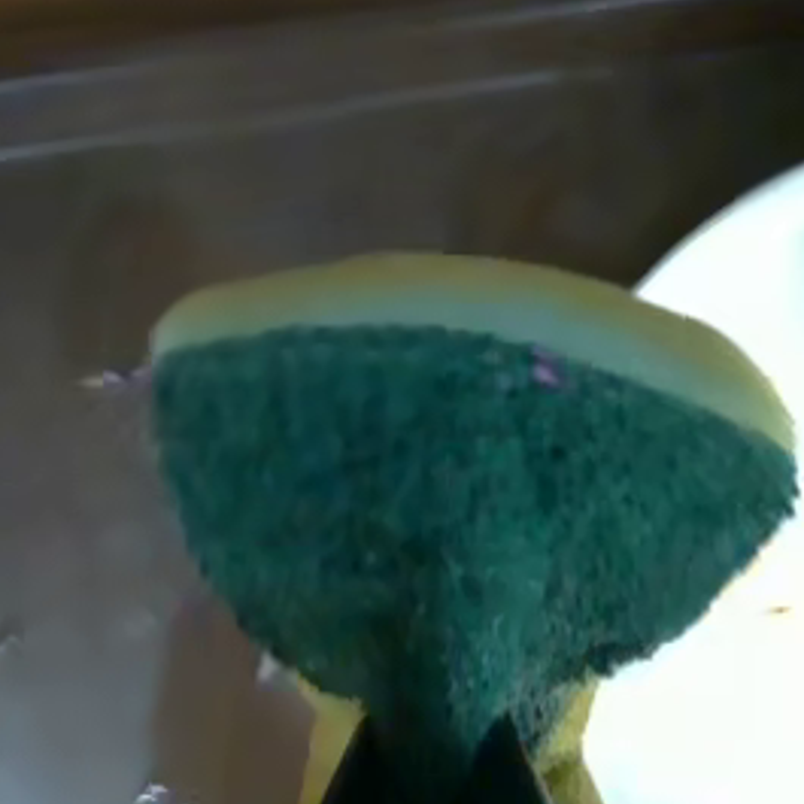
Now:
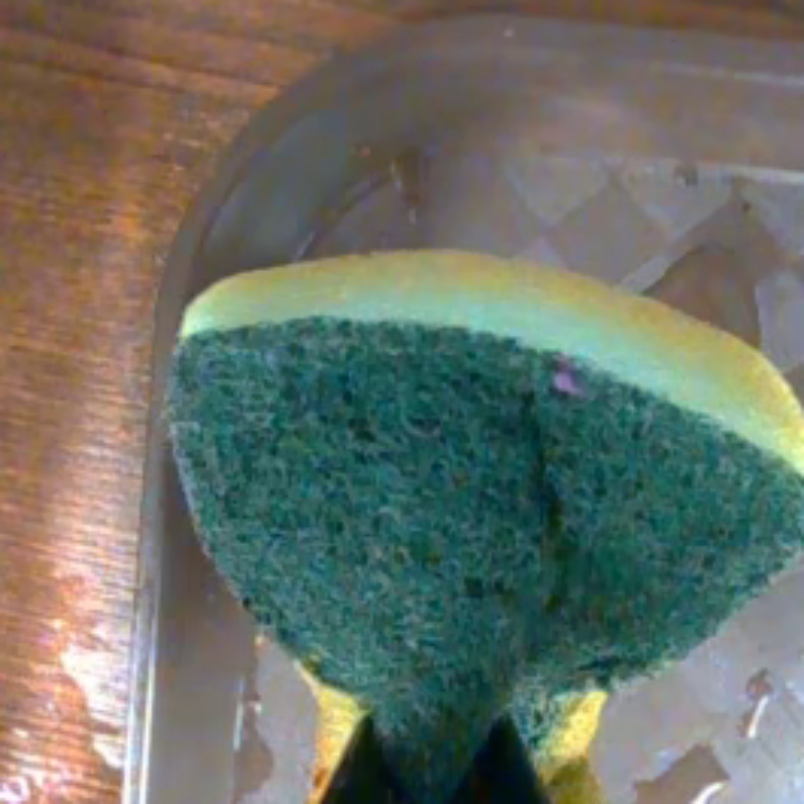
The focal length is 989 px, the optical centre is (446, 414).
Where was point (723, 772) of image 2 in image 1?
hidden
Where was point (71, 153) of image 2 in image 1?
out of view
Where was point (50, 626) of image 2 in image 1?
out of view
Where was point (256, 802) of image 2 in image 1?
out of view
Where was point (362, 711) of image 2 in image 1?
on the gripper
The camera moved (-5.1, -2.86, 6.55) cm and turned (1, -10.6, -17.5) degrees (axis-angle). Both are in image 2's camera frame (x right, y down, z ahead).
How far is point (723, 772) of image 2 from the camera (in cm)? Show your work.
Same point in image 1: hidden, so can't triangulate
Estimated depth: about 15.7 cm
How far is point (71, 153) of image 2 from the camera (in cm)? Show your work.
Same point in image 1: out of view, so can't triangulate
Estimated depth: about 16.1 cm
